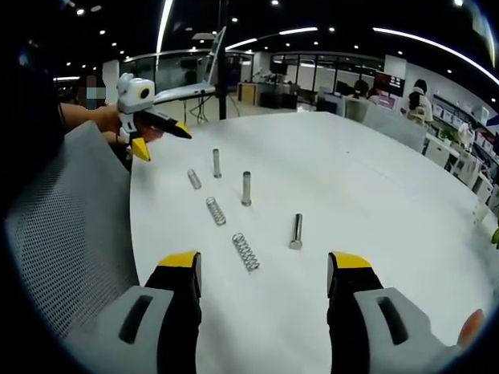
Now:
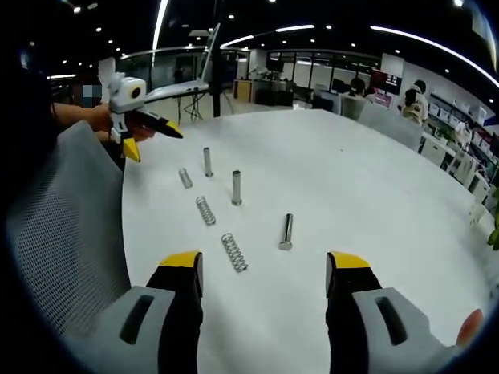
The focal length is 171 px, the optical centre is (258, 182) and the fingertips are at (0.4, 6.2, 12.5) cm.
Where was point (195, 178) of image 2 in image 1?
[204, 179]
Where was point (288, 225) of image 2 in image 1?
[297, 225]
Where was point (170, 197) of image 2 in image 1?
[179, 198]
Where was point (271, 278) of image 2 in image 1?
[281, 277]
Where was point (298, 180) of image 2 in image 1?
[305, 182]
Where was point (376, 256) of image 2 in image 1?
[380, 257]
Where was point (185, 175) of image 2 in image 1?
[194, 176]
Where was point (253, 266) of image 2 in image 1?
[264, 265]
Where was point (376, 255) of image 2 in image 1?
[380, 256]
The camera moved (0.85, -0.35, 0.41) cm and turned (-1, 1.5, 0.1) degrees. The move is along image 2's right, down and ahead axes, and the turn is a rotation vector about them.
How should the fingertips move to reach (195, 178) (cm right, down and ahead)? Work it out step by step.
Same point in image 1: (204, 179)
Lens distortion: small
Without the rotation = (204, 179) rotated by (1, -1.5, -0.1) degrees = (199, 176)
Shift in x = 199 - 195 = 4 px, too small to triangulate
Depth by eye ≈ 32.8 cm
Right of the camera ≈ -12.8 cm
Down from the camera ≈ -0.7 cm
Offset = (right, down, depth) - fingertips = (-12.8, -0.7, 32.8) - (0.4, 6.2, 12.5) = (-13.2, -6.9, 20.3) cm
If I closed now, would that point be between the fingertips? no
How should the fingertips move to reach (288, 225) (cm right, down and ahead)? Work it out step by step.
Same point in image 1: (297, 225)
Lens distortion: small
Without the rotation = (297, 225) rotated by (1, -1.5, -0.1) degrees = (292, 222)
Shift in x = 292 - 288 = 4 px, too small to triangulate
Depth by eye ≈ 23.4 cm
Right of the camera ≈ 4.2 cm
Down from the camera ≈ 6.2 cm
Offset = (right, down, depth) - fingertips = (4.2, 6.2, 23.4) - (0.4, 6.2, 12.5) = (3.8, 0.0, 10.9) cm
If I closed now, would that point be between the fingertips? no
